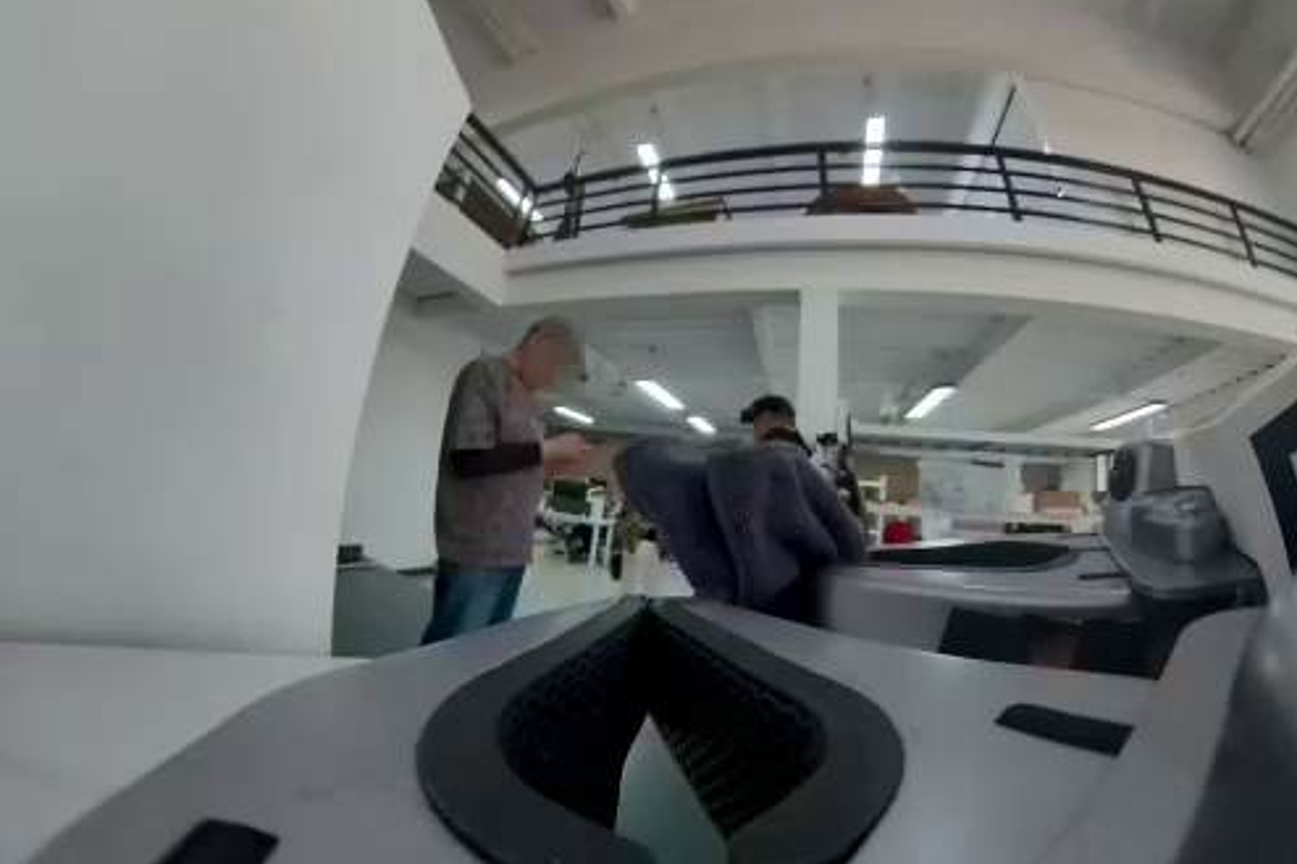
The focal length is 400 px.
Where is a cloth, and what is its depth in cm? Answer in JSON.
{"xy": [746, 521], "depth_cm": 11.2}
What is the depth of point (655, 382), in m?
5.234
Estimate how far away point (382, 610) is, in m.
2.293
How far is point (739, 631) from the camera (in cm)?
8.7
